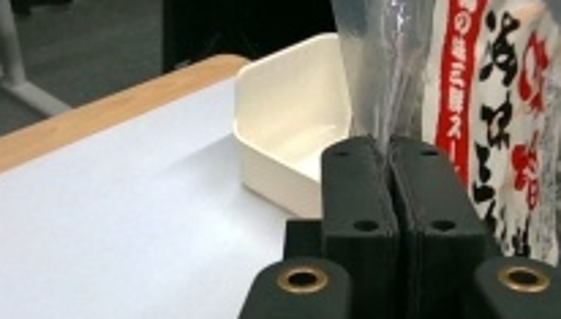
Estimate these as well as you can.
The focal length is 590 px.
Which one is closer up, the spot at pixel (407, 222) or the spot at pixel (505, 39)? -> Should be the spot at pixel (407, 222).
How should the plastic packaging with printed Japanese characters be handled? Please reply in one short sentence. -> Grip the packaging gently so that the thin plastic does not tear.
How much farther away does the spot at pixel (53, 216) sit than the bag @ (502, 53)? -> My estimate is 0.292m.
Verify: the spot at pixel (39, 265) has smaller depth from the camera than the spot at pixel (513, 181). True or false? -> False.
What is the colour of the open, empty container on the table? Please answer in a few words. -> Cream or off-white
How far is the spot at pixel (74, 39) from me, looking through this camera? -> Close to 2.256m.
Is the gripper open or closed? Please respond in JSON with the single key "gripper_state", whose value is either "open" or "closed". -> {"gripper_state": "closed"}
